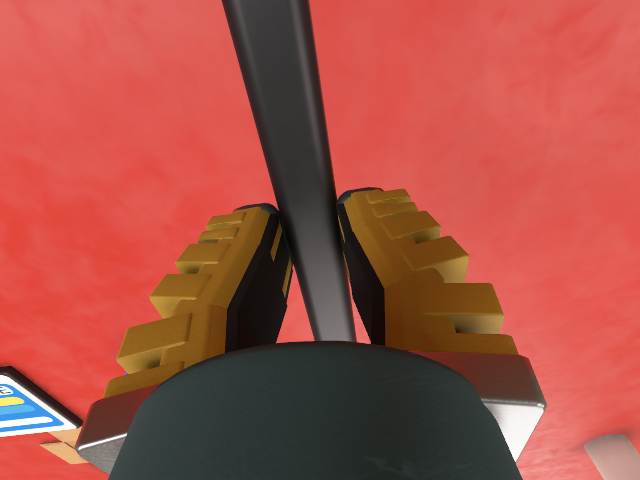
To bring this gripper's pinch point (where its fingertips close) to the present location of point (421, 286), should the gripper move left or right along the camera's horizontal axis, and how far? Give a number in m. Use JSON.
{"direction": "right", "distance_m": 0.025}

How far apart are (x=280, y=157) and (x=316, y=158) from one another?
1.1 centimetres

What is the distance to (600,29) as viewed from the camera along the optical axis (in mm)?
240

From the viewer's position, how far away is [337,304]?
143mm

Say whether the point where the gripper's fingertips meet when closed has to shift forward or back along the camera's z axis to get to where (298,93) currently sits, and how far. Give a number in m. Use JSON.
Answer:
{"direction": "back", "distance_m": 0.028}

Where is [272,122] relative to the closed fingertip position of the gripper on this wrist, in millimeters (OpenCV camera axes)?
(-12, -38, -24)

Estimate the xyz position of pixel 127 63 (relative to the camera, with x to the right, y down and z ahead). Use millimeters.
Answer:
(-146, -134, 245)

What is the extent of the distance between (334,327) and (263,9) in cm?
12.5

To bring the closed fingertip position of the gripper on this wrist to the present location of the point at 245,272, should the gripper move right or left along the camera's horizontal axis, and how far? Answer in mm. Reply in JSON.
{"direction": "left", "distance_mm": 19}

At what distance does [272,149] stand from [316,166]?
0.015 meters

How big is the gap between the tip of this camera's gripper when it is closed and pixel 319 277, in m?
0.019

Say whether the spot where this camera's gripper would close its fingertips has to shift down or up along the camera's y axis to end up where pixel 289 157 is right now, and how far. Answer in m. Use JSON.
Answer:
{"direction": "up", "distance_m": 0.029}

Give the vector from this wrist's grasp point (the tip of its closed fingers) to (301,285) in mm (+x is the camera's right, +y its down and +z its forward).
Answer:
(-6, 16, 20)

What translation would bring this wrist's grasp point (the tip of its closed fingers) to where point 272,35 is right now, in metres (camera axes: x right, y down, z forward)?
(-0.010, -0.055, -0.037)

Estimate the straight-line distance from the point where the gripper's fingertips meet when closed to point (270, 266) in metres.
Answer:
0.022

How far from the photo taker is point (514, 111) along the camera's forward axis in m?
0.274

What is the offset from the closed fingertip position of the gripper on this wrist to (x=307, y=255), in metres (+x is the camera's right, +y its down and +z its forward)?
(-0.002, 0.003, 0.007)

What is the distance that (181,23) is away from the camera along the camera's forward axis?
23.1 centimetres

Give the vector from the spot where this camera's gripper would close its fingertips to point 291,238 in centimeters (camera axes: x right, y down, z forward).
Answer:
(-0.8, -0.4, 0.3)

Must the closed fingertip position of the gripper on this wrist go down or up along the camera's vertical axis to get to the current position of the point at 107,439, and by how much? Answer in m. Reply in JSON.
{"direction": "down", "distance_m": 0.031}
